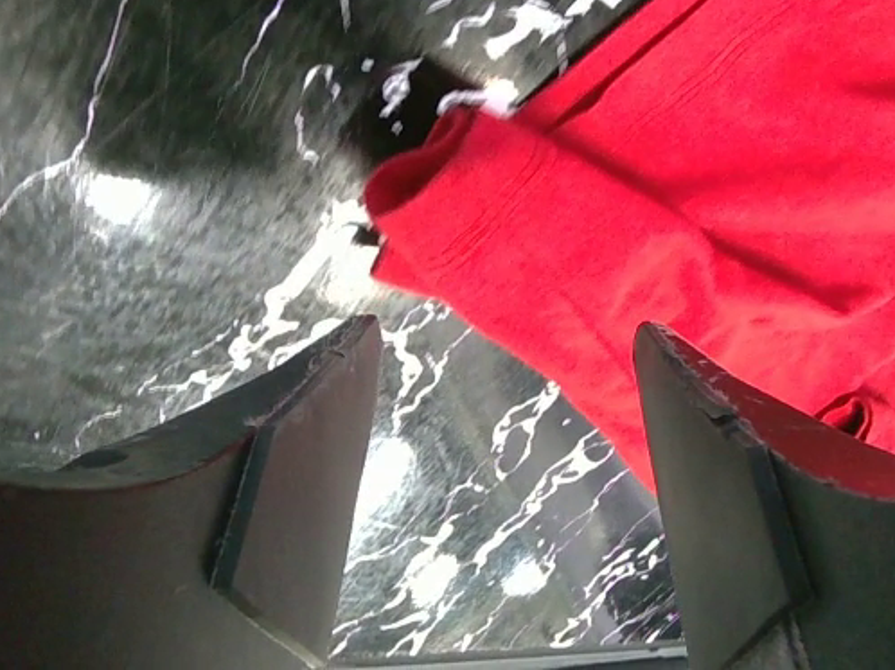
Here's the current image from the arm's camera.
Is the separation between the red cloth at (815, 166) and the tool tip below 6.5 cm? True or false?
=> False
